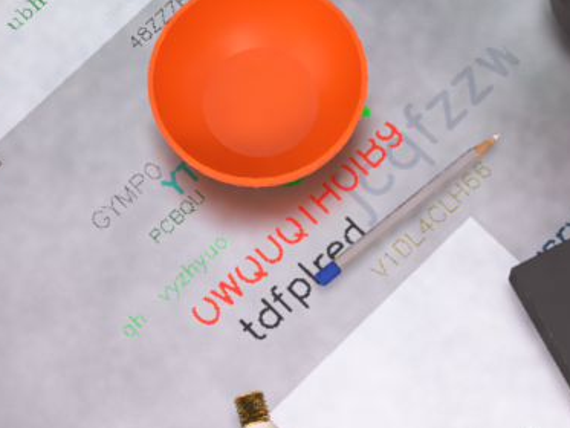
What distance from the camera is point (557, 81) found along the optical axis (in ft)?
3.501

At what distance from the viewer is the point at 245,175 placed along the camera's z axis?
104.1 cm

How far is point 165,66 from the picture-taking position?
1050 mm

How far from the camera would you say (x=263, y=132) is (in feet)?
3.482

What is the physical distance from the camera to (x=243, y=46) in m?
1.074

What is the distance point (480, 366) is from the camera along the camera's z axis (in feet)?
3.361

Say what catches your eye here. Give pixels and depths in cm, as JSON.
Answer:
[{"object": "pencil", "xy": [402, 213], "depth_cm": 104.1}, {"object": "bowl", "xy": [257, 81], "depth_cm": 107.0}]

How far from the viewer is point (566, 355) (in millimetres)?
997
